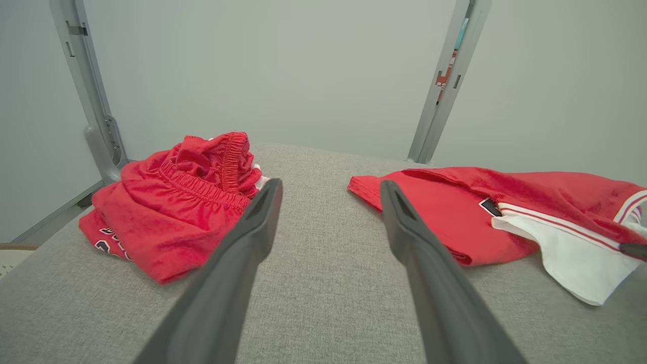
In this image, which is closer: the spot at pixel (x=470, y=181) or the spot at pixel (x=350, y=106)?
The spot at pixel (x=470, y=181), it seems.

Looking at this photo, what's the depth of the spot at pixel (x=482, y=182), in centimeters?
Close to 34.3 cm.

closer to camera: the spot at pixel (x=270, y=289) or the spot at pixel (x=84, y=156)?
Closer: the spot at pixel (x=270, y=289)

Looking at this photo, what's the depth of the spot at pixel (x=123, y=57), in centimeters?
It's about 67.8 cm away.

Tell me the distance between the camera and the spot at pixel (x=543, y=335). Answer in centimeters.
Looks like 19.3 cm.

